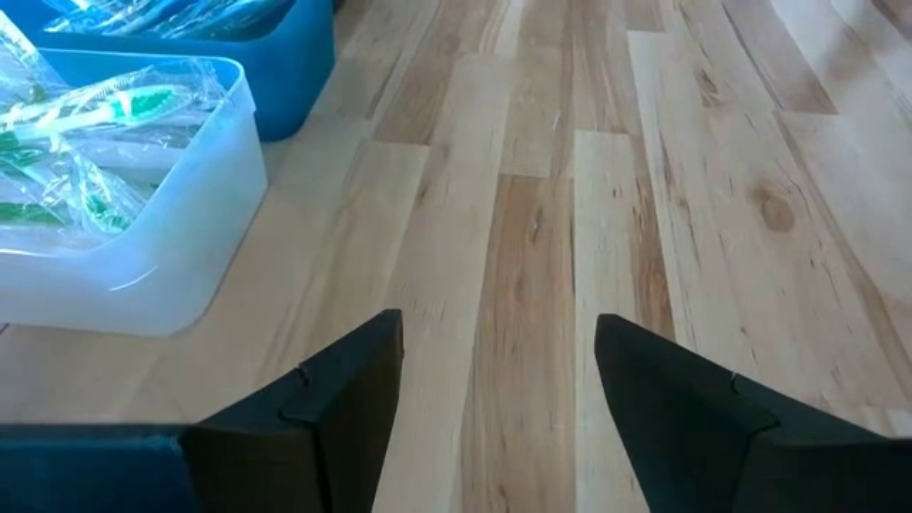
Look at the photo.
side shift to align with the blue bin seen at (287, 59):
10.7 cm to the left
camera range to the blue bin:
25.6 cm
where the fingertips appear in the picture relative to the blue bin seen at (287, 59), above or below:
Below
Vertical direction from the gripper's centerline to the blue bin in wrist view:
Up
